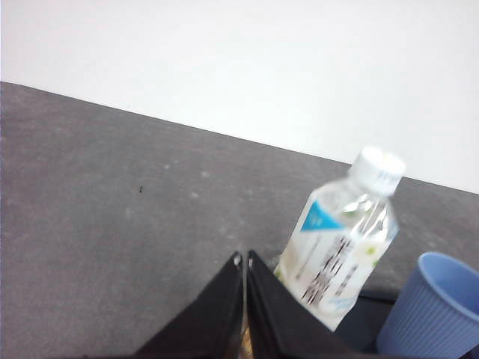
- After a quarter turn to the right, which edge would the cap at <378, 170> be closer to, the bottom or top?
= bottom
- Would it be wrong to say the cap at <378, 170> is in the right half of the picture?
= no
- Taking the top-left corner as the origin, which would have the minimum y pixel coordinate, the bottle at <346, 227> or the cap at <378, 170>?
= the cap
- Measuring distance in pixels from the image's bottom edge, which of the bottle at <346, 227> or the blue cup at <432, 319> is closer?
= the blue cup
